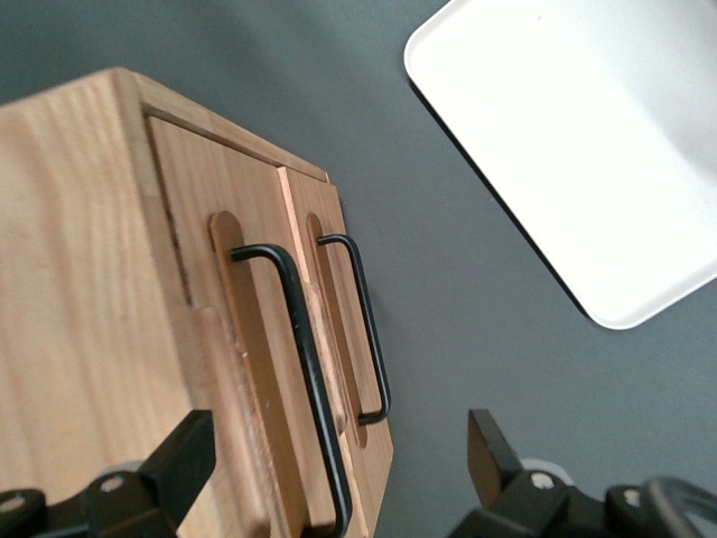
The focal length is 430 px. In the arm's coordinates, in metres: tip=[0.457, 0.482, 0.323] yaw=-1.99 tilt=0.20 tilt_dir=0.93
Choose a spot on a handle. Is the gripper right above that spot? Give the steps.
Handle: pixel (282, 260)
Going straight down, the gripper lands at: (415, 290)
Offset right in the picture: about -0.046 m
Offset up in the picture: about 0.053 m
Picture right, in the arm's axes = (cos(yaw), sin(yaw)) = (cos(-1.99), sin(-1.99)) = (-0.407, -0.913)
Picture up, in the arm's axes = (-sin(yaw), cos(yaw)) = (0.913, -0.407)
Move = offset right * picture right + offset up * picture up = -0.046 * (-0.407, -0.913) + 0.053 * (0.913, -0.407) = (0.067, 0.020) m
New position = tip + move = (0.457, 0.482) + (0.067, 0.020) = (0.524, 0.502) m
Length of the move = sqrt(0.067^2 + 0.020^2) = 0.070 m
Lined up (within 0.02 m)? 0.070 >= 0.02, so no
